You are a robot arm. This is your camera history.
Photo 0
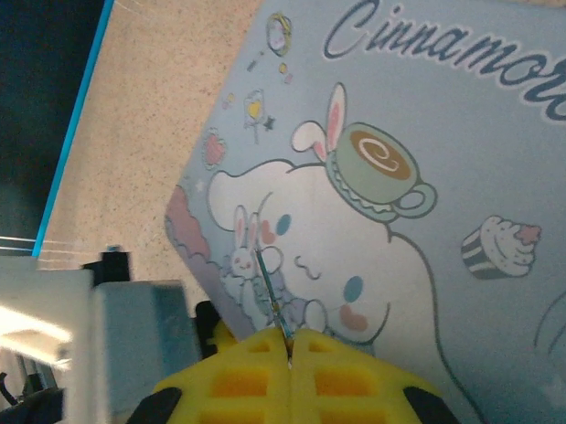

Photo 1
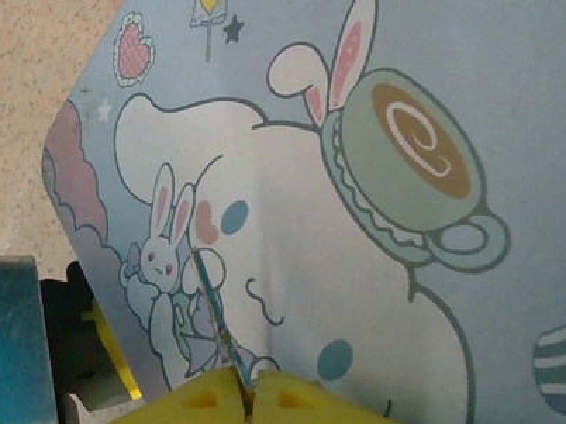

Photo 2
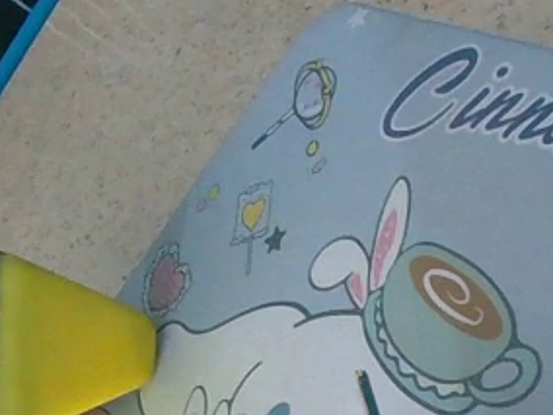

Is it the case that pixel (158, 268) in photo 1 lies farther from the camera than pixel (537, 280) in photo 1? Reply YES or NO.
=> YES
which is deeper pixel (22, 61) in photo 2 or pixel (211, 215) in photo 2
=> pixel (22, 61) in photo 2
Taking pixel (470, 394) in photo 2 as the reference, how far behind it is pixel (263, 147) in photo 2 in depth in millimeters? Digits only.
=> 62
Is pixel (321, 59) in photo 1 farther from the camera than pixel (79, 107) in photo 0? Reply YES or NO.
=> NO
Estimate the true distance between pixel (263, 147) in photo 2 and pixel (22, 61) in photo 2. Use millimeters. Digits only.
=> 482
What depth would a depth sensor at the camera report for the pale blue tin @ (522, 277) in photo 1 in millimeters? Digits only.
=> 79
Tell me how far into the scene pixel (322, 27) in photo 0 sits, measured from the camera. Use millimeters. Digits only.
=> 123
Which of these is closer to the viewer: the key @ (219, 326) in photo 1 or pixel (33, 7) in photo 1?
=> key @ (219, 326) in photo 1
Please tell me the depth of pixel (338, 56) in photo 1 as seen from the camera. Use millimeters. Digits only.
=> 101
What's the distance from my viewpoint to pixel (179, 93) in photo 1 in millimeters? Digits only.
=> 128
